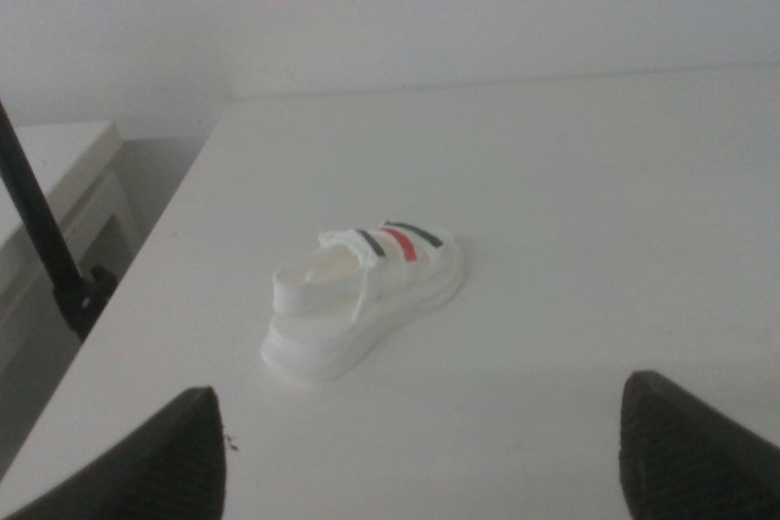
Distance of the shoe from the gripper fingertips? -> Distance from the fingertips to the shoe: 8.1 in.
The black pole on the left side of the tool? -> Yes.
